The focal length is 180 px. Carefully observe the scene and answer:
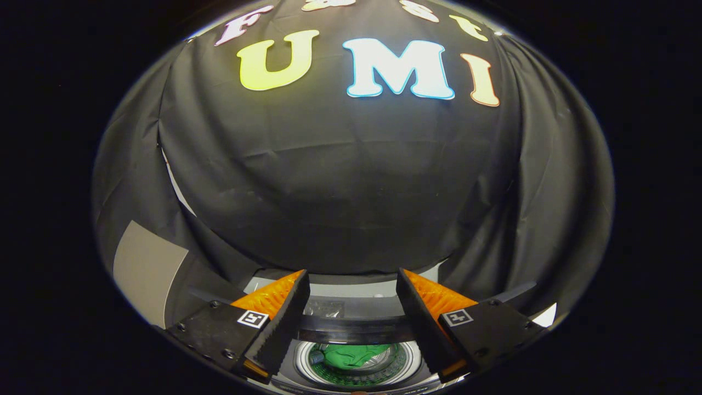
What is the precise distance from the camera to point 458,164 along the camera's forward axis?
0.648 metres

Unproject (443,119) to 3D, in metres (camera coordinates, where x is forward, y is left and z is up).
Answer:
(0.528, -0.323, 0.360)

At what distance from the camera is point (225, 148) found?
0.561 m

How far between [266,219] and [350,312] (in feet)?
2.155

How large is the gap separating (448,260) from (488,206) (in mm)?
465

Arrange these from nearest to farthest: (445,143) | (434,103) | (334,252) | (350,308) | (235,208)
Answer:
(350,308) → (434,103) → (445,143) → (235,208) → (334,252)

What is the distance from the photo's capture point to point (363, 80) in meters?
0.459

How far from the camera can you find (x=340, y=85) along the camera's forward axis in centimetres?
47.6

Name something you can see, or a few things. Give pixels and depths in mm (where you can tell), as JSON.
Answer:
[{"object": "washing machine", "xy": [351, 291], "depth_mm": 958}, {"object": "black cloth wall", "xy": [340, 181], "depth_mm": 677}, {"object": "lid", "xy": [354, 332]}, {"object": "green garment", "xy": [351, 355]}]

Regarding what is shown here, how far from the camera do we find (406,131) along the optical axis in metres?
0.566

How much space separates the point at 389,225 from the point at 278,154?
589 mm

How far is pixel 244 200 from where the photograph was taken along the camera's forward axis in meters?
0.708

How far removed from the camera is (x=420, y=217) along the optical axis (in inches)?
31.41

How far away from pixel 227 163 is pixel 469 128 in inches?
39.74

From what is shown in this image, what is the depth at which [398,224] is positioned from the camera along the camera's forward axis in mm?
809

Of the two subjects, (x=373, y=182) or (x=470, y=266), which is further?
(x=470, y=266)

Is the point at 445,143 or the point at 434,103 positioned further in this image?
the point at 445,143

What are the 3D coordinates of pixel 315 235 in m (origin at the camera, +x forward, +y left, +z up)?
(0.831, 0.193, -0.167)
